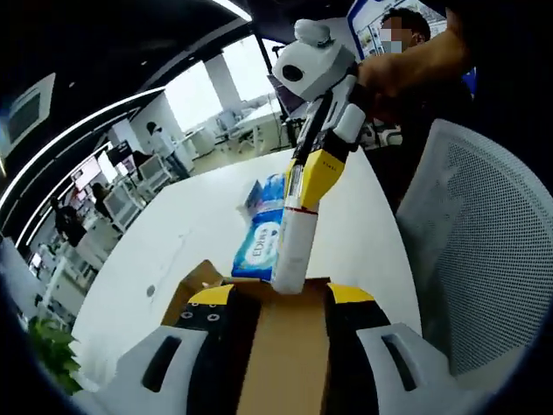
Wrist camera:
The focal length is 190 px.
### What is the depth value of pixel (314, 206)?
About 15.5cm.

### What is the depth value of pixel (202, 163)?
About 414.8cm.

### What is the depth value of pixel (222, 232)?
About 48.3cm.

### What is the depth value of pixel (345, 160)?
About 14.2cm.

### What is the depth value of pixel (287, 205)?
About 16.3cm.

